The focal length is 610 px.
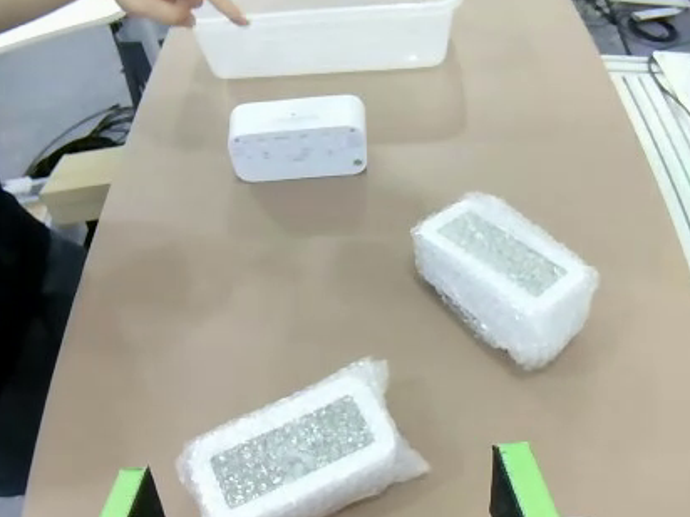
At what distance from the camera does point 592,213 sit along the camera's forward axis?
1.871ft

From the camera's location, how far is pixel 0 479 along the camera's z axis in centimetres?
66.8

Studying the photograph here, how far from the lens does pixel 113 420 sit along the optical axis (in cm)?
47.7

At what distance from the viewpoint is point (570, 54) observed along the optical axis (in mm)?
731

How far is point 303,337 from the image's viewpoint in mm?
513

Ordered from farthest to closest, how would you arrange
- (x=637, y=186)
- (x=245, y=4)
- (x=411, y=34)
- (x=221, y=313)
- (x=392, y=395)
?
(x=245, y=4), (x=411, y=34), (x=637, y=186), (x=221, y=313), (x=392, y=395)

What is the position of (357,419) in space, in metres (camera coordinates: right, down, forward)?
(0.009, 0.110, 0.408)

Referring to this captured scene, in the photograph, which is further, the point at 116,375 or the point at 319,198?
the point at 319,198

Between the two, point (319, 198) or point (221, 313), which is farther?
point (319, 198)

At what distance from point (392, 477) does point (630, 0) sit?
2.71 meters

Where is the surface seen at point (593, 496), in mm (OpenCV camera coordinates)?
(189, 175, 407)

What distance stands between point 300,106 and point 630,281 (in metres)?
0.36

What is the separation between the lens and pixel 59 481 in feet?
1.46

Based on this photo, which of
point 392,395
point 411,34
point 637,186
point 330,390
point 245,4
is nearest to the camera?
point 330,390

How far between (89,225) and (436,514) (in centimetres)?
160.8

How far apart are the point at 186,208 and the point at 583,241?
398mm

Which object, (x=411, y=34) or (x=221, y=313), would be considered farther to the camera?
(x=411, y=34)

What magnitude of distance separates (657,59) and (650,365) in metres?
0.68

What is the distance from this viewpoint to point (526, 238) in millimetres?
477

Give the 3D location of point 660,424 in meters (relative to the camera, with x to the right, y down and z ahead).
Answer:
(0.257, 0.129, 0.435)

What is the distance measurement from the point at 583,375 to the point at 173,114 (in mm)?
550

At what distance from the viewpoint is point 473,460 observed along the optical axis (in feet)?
1.43

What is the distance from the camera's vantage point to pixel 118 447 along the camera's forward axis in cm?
46.2
